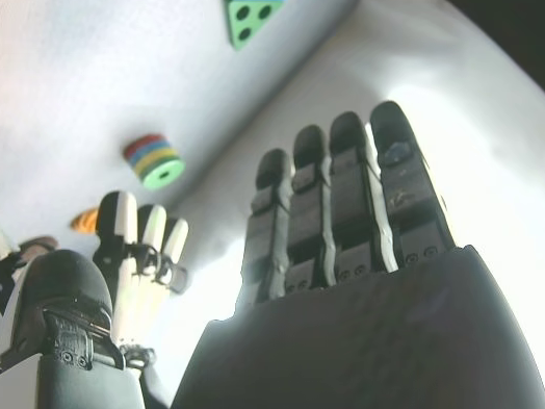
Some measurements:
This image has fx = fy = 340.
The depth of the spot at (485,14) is 30.8 cm.
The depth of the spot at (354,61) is 36.8 cm.
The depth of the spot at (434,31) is 31.2 cm.
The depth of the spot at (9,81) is 20.7 cm.
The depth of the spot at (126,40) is 23.3 cm.
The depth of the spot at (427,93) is 32.8 cm.
